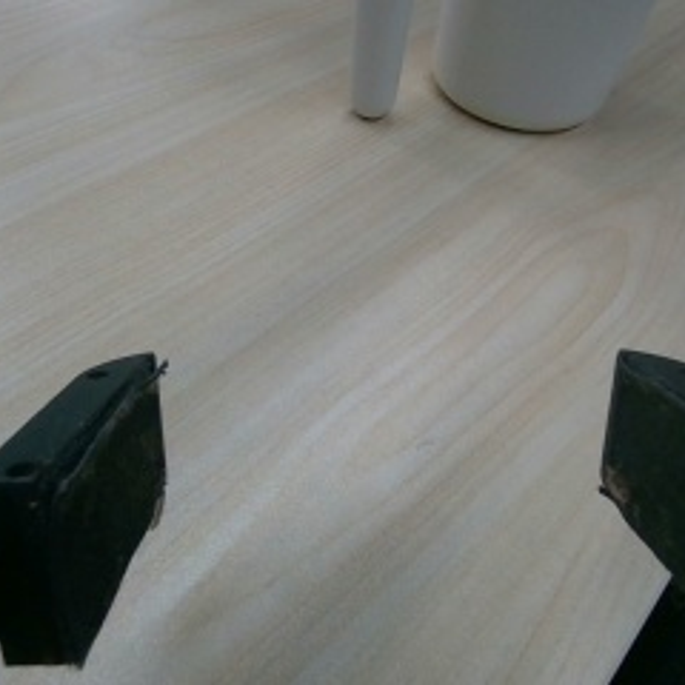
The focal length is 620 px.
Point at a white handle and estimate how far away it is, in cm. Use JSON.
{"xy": [381, 35], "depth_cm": 20.6}
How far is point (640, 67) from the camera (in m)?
0.276
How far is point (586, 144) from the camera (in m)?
0.233
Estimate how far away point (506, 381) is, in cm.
16.1
